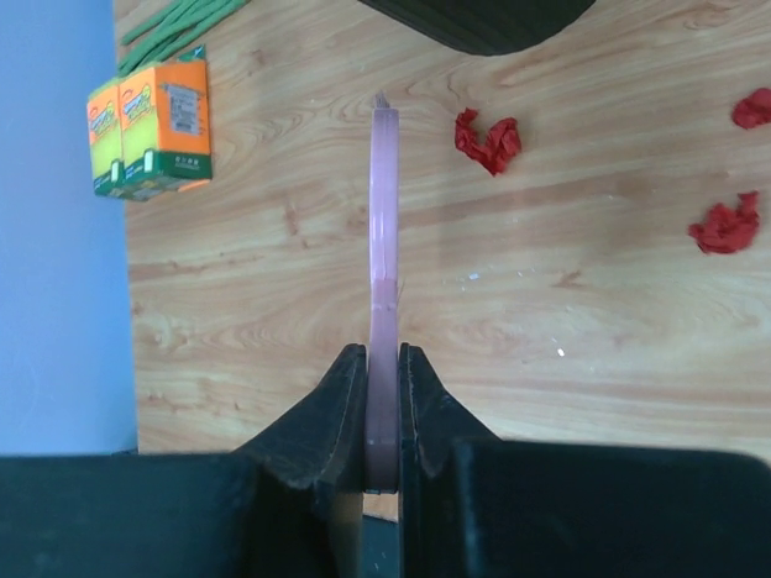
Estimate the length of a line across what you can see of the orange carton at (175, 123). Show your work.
Physical size ≈ 9.5 cm
Endpoints: (122, 126), (208, 122)
Size in pixels = √((208 - 122)² + (126 - 122)²) = 86 px
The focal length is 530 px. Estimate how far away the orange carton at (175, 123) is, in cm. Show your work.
Distance = focal length · physical size / size in pixels = 530 · 9.5 / 86 = 58.5 cm
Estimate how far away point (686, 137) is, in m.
0.330
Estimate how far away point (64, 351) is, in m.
0.700
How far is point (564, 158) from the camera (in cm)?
37.5
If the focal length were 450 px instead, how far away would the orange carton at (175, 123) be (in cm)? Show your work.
Distance = focal length · physical size / size in pixels = 450 · 9.5 / 86 = 49.7 cm
